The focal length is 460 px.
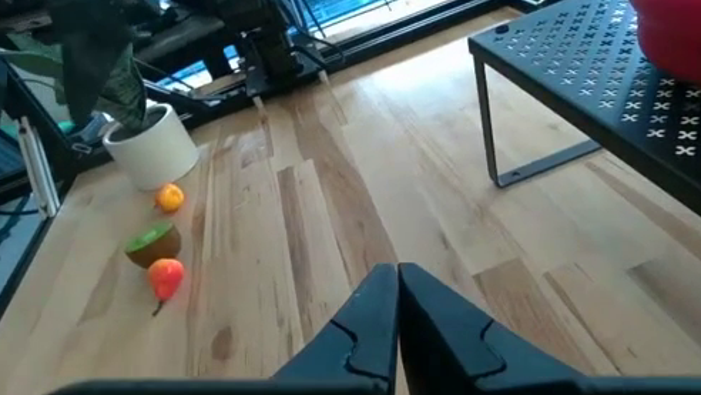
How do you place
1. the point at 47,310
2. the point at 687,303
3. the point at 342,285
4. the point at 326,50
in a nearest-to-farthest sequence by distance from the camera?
1. the point at 687,303
2. the point at 342,285
3. the point at 47,310
4. the point at 326,50

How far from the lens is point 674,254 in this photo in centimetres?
29.8

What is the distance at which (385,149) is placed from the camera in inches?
19.96

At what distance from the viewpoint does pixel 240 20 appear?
650 mm

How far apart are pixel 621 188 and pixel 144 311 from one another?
0.420m

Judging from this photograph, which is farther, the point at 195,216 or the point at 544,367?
the point at 195,216

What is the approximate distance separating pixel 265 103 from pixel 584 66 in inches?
21.09

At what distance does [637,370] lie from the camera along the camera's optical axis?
0.251 metres

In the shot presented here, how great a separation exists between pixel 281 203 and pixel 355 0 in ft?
10.820

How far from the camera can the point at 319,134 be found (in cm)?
58.1

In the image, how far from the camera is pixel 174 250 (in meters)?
0.457

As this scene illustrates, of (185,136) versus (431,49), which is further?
(431,49)

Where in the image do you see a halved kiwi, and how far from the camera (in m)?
[151,244], 0.439 m

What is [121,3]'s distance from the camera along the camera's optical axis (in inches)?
12.48

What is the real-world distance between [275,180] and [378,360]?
1.561 ft

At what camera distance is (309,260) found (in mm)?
406

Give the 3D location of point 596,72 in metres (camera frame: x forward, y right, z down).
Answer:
(0.244, 0.132, -0.067)

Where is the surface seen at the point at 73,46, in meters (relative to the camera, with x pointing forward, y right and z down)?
(0.310, -0.185, -0.101)
